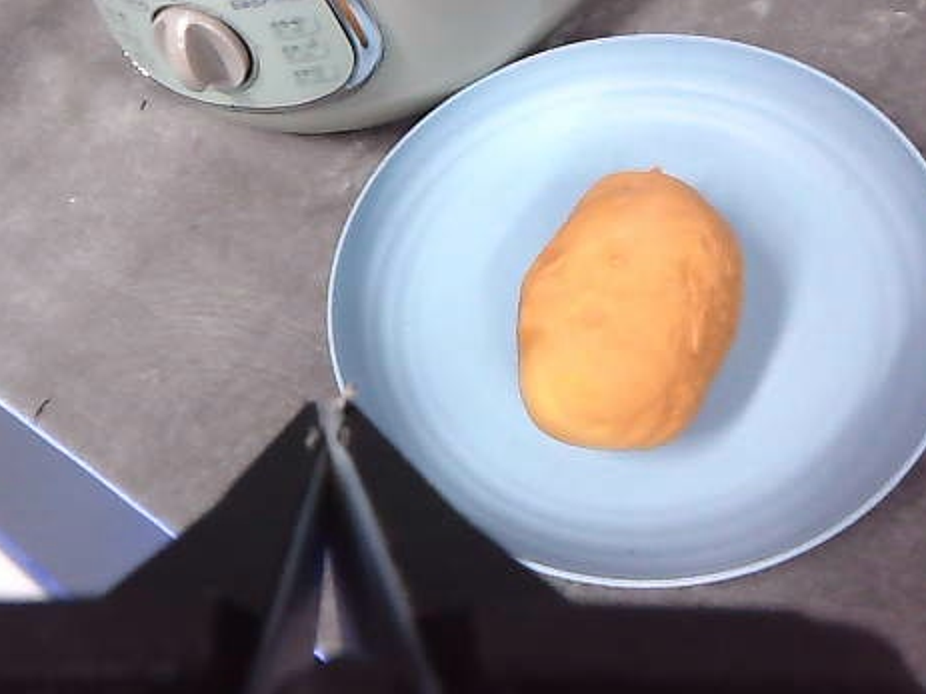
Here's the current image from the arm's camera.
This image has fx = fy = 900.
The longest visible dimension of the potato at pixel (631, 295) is 8.6 cm.
